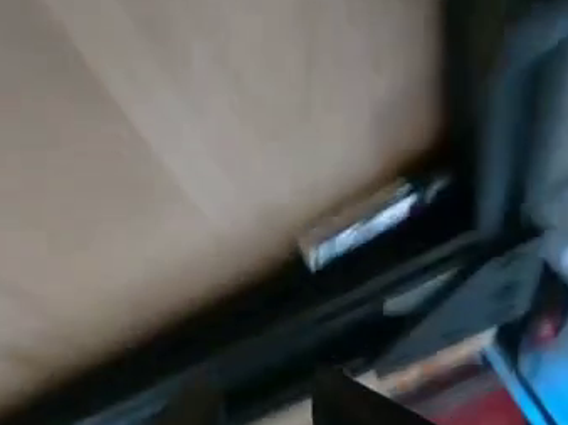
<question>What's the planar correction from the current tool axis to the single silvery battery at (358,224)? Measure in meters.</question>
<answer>right 0.029 m, then up 0.021 m</answer>
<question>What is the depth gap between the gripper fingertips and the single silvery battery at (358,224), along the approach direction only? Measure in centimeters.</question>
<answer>around 5.1 cm</answer>
